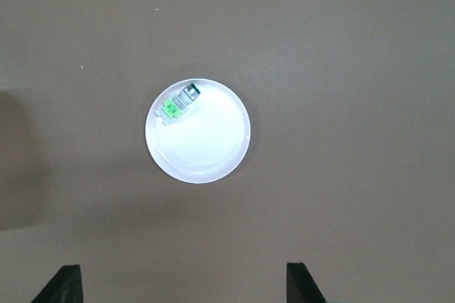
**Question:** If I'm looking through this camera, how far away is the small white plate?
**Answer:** ~62.8 centimetres

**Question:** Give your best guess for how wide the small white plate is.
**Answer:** ~18.4 centimetres

